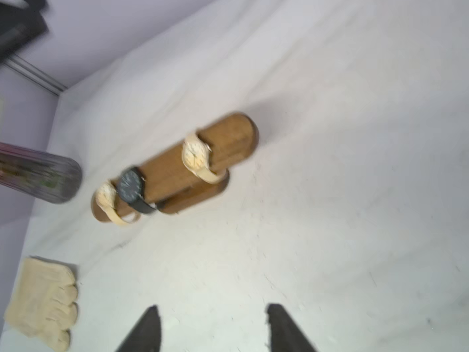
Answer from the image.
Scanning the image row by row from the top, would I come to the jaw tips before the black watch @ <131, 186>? No.
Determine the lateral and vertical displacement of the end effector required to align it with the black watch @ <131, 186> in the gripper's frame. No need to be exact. Shift 107 mm left and 38 mm down.
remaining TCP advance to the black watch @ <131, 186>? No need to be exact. The black watch @ <131, 186> is 197 mm ahead.
